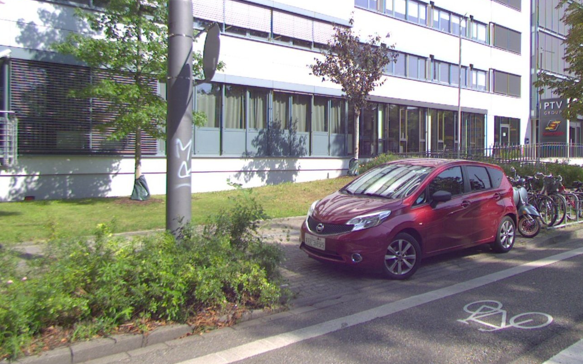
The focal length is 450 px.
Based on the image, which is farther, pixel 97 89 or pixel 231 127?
pixel 231 127

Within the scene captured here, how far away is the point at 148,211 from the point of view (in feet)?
35.3

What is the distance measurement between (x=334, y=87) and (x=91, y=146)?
9.71m

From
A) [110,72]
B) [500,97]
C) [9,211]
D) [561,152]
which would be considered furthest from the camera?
[500,97]

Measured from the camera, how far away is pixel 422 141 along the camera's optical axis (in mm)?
26174

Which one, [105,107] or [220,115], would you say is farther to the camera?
[220,115]

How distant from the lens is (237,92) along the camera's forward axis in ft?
56.5

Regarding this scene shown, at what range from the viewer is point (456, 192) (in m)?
6.82

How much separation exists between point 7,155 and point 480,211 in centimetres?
1243

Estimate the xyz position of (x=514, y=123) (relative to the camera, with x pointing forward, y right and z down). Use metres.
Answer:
(33.65, 17.35, -4.31)

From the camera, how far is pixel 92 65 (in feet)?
39.3

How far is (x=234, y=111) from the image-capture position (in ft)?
56.4

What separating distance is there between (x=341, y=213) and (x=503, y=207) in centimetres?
302

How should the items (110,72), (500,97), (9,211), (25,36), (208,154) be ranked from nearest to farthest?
(9,211)
(110,72)
(25,36)
(208,154)
(500,97)

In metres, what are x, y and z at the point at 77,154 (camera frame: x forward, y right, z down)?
(14.05, -6.26, -0.82)

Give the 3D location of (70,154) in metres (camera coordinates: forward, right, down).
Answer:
(13.96, -6.43, -0.82)

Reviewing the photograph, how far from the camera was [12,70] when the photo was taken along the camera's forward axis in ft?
43.4

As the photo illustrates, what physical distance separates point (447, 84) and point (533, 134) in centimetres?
1085

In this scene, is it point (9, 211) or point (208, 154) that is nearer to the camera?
point (9, 211)

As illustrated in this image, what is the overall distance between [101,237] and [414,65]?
2265 centimetres

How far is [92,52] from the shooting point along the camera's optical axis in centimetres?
1105

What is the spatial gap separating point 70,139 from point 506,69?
27.5 metres

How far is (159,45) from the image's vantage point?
37.8 feet
